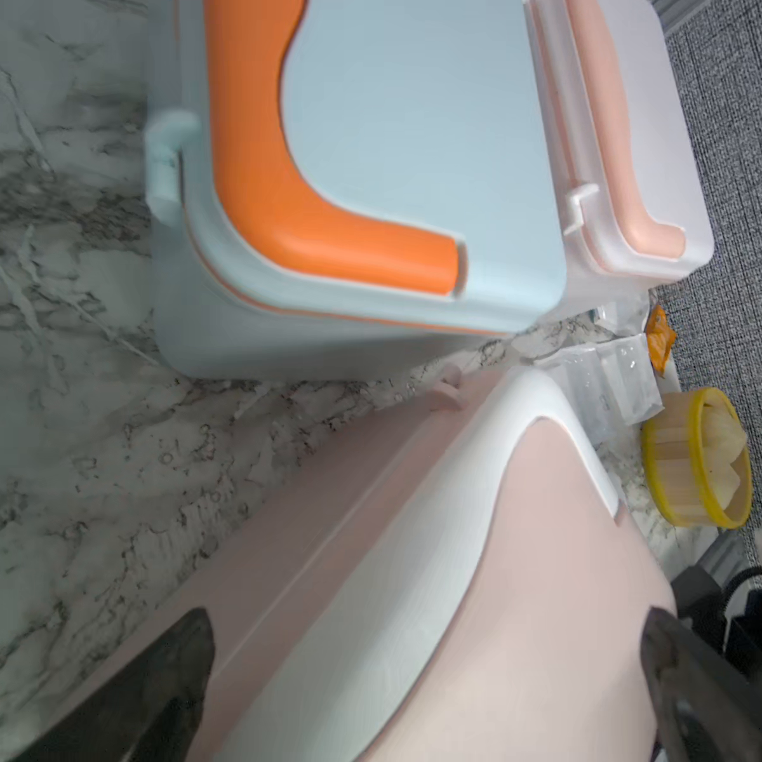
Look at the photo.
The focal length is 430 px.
up-down alignment to the lid near [368, 199], tool frame - up 7.8 cm
TCP lateral offset to the lid near [368, 199] - left 1.4 cm
end effector lateral offset to the orange handle near [317, 239] - left 2.8 cm
